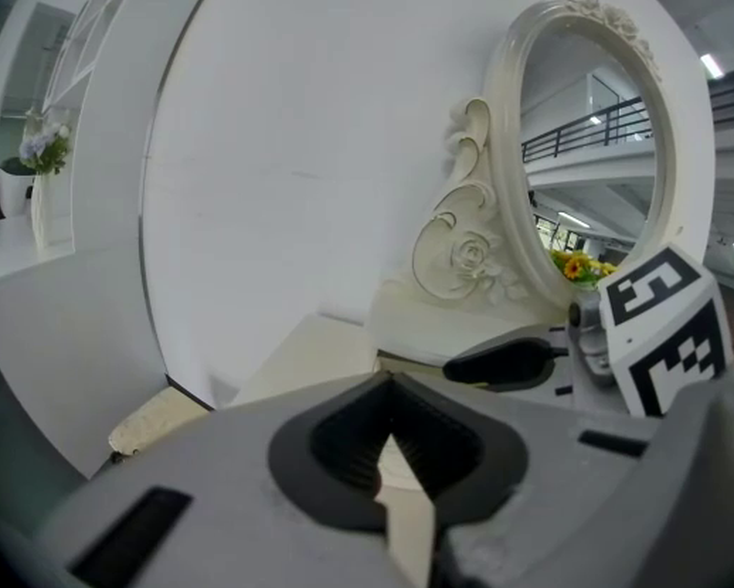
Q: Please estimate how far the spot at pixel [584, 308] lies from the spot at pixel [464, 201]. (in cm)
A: Looks like 22.1 cm.
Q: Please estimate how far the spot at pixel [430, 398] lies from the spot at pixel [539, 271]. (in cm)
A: Looks like 32.1 cm.
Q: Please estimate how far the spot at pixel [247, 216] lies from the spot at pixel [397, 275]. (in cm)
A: Looks like 35.6 cm.
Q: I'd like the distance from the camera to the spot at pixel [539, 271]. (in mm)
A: The camera is 273 mm from the spot at pixel [539, 271].
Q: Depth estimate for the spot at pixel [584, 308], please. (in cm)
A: I'd estimate 9.9 cm.
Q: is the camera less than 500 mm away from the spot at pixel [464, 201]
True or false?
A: True
